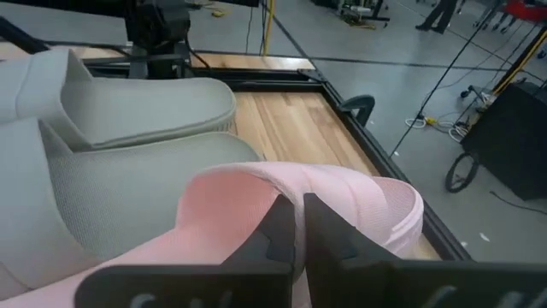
**Work out whether point (351, 198) or point (509, 204) is the more distant one.**
Point (509, 204) is further.

**Any idea how far point (444, 66) is from point (326, 119)?**
I get 3.606 meters.

**How far away does point (219, 60) sit from the point where this was shot?**
Point (219, 60) sits about 0.671 meters away.

**Is point (354, 219) or point (444, 66) the nearer one?**
Point (354, 219) is closest.

**Point (487, 67) to point (354, 219), how far?**
They're about 4.353 meters apart.

**What is the distance between point (351, 198) and point (509, 204), measured point to point?**
roughly 2.295 meters

